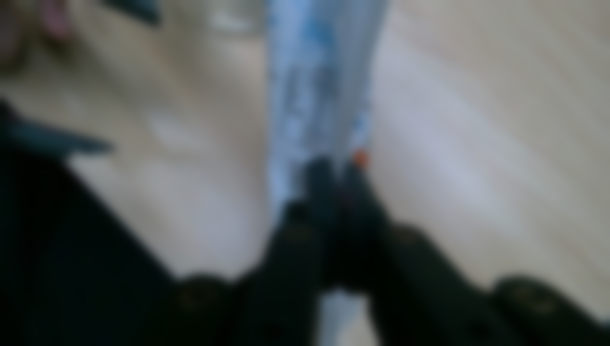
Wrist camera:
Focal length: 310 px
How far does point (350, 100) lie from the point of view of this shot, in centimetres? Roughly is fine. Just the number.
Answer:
9
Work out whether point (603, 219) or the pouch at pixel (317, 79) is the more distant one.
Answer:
point (603, 219)
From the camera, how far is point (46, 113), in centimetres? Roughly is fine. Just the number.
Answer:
22
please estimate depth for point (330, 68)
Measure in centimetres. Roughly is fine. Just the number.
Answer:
11
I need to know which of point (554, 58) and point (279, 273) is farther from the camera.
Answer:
point (554, 58)
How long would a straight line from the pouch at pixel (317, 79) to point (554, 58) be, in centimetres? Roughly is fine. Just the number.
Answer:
23
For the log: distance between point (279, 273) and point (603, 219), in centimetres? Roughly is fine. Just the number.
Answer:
30
